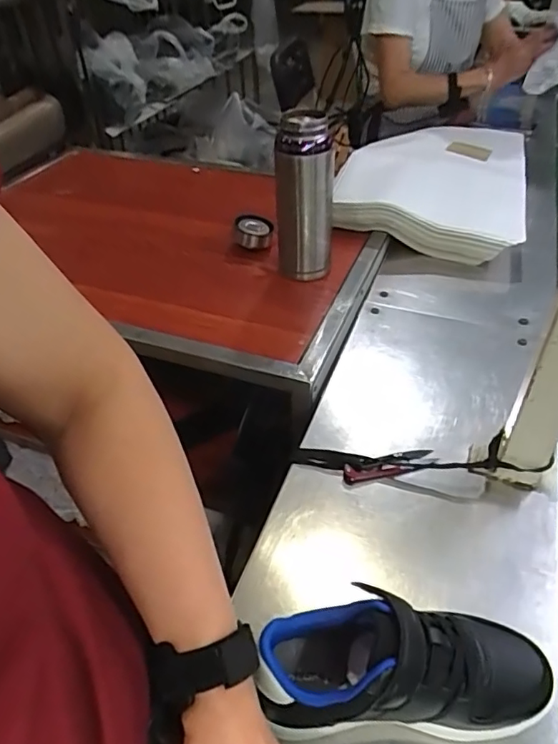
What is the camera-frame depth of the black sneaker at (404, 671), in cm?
37.7
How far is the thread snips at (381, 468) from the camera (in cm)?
55.8
